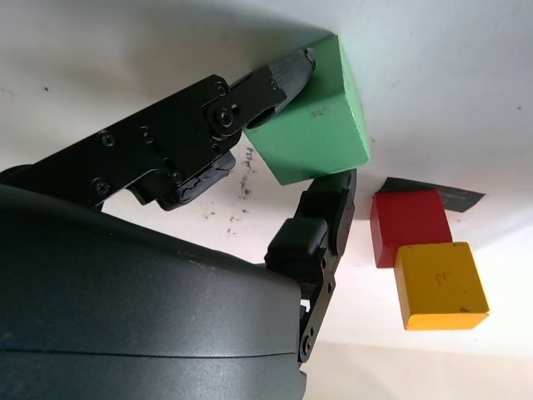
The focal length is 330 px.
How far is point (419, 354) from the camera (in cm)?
67.1
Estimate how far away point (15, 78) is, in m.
0.186
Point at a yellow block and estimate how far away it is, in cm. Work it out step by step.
Pixel: (441, 295)
Edge pixels: (439, 244), (444, 329)
Apparent size = sqrt((444 - 439)^2 + (329 - 244)^2) = 85 px
True size ≈ 5.6 cm
Distance = focal length * true size / apparent size = 330 * 5.6 / 85 = 21.7 cm
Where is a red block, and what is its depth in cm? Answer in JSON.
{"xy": [404, 217], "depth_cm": 24.4}
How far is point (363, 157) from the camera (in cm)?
14.7
